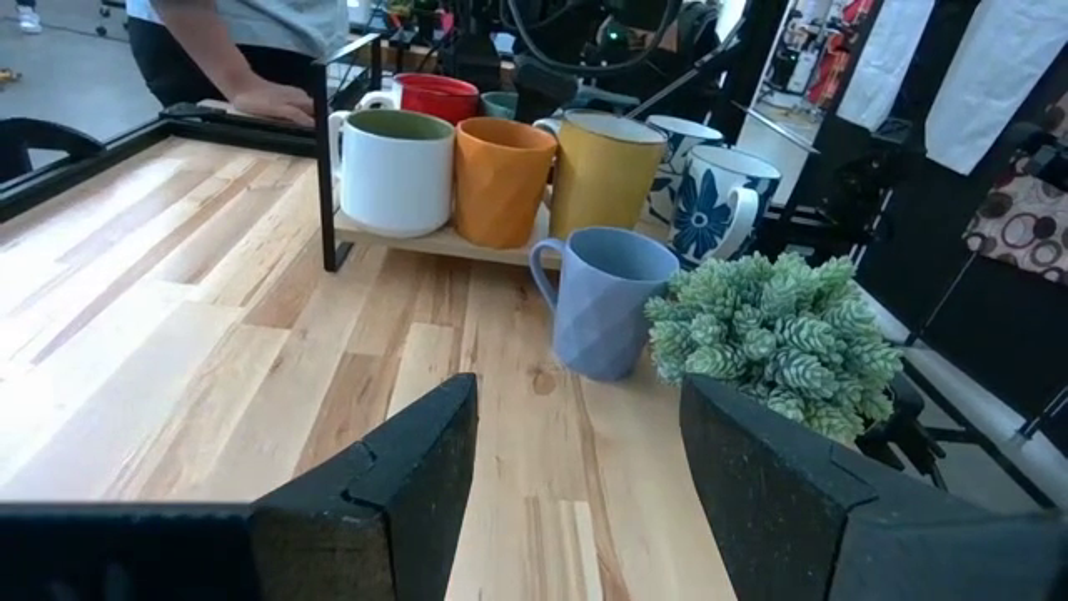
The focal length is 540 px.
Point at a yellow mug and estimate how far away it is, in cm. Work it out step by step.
Pixel: (609, 156)
Opposite edges: (557, 175), (659, 161)
Size in pixels = √((659 − 557)² + (175 − 161)²) = 103 px
True size ≈ 8.9 cm
Depth = focal length × true size / size in pixels = 540 × 8.9 / 103 = 46.7 cm
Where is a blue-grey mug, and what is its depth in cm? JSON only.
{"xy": [609, 326], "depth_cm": 40.5}
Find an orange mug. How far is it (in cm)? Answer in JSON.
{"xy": [506, 151], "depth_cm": 44.3}
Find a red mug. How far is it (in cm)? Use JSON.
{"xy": [431, 94], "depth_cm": 57.0}
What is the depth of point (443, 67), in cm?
66.0
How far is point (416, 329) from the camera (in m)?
0.45
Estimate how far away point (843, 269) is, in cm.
34.1
